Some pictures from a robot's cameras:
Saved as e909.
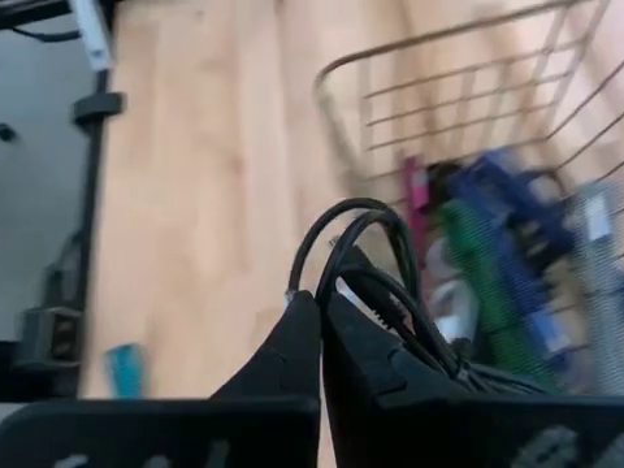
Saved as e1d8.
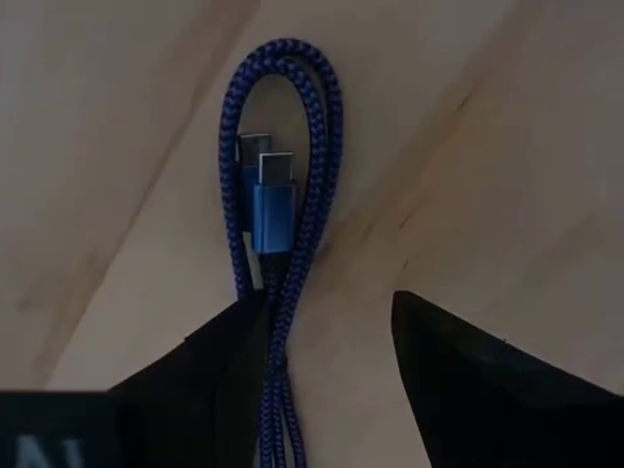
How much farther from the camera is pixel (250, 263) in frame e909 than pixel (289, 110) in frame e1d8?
26.4cm

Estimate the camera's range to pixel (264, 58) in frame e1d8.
9.5cm

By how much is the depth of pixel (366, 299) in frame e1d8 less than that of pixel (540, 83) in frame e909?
27.5cm

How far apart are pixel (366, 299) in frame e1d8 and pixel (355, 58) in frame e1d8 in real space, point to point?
6.5cm

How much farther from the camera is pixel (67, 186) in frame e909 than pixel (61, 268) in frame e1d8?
130.6cm

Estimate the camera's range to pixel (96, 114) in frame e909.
44.6cm

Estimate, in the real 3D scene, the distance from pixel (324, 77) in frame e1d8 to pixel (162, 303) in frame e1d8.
8.1cm

